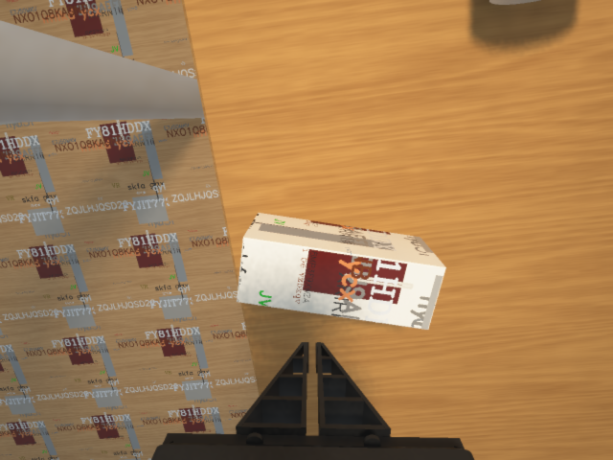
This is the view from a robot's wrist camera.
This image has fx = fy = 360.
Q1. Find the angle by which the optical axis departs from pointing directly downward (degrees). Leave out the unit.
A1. 18

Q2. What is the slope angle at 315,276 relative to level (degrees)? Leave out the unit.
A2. 0

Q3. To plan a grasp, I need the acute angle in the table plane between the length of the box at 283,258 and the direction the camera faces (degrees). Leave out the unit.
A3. 86

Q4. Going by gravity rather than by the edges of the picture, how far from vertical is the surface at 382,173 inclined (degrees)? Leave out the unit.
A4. 90

